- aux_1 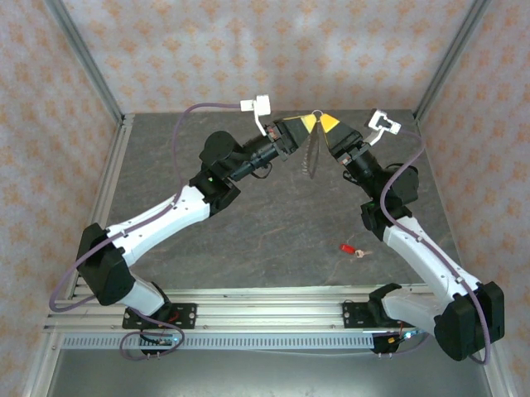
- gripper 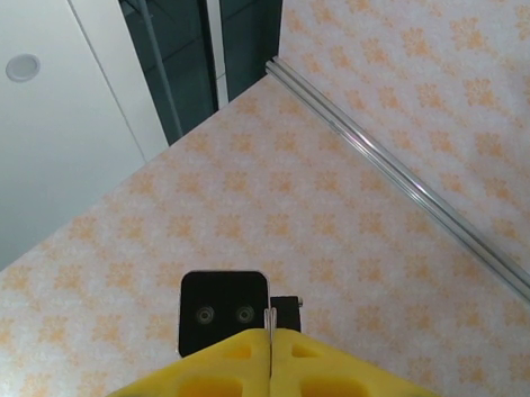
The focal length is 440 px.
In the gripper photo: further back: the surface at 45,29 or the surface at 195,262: the surface at 45,29
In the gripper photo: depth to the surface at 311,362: 3.0 in
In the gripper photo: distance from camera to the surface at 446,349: 31.0 in
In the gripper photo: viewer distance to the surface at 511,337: 31.4 in
